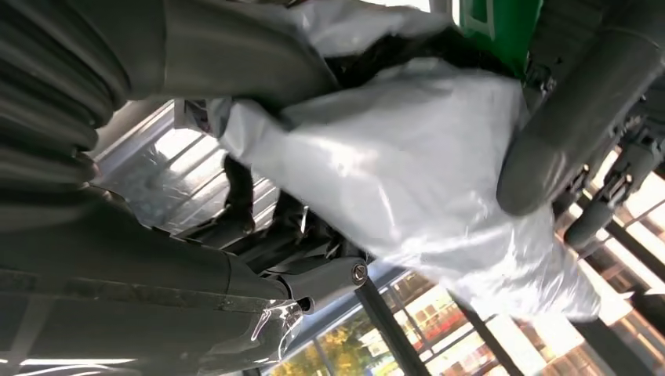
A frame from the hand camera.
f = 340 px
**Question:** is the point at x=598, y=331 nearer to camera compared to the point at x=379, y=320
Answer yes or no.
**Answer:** yes

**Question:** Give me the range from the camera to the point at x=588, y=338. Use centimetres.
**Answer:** 247

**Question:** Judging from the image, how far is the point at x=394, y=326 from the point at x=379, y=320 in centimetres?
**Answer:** 14

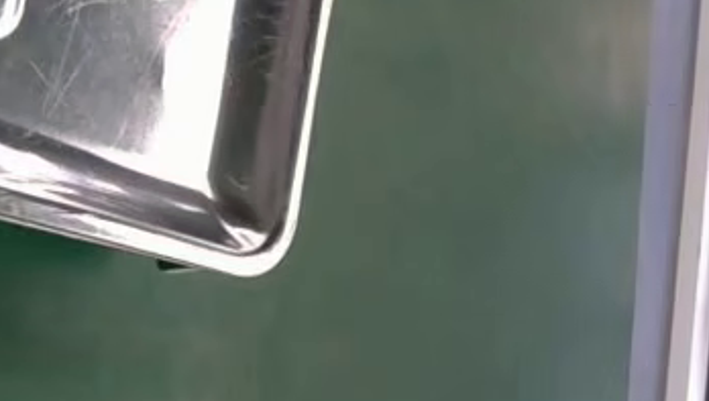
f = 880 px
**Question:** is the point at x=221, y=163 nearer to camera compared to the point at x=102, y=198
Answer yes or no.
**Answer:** no

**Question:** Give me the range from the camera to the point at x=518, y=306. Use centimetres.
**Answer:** 55

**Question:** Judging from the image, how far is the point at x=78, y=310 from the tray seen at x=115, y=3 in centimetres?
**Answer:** 13

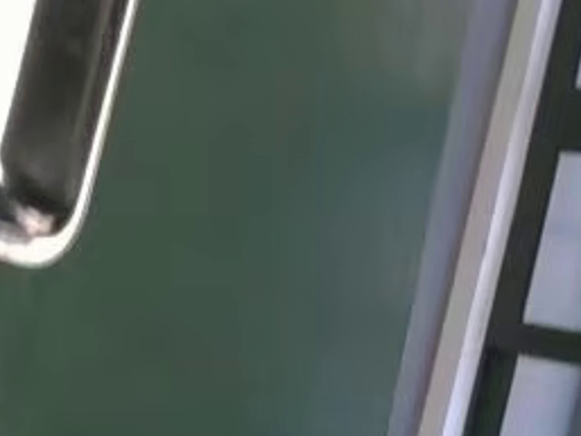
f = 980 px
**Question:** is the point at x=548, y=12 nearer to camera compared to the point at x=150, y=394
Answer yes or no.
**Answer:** no

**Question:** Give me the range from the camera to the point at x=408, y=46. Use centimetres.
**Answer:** 64

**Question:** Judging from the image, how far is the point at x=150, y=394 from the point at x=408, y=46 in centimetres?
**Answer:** 29

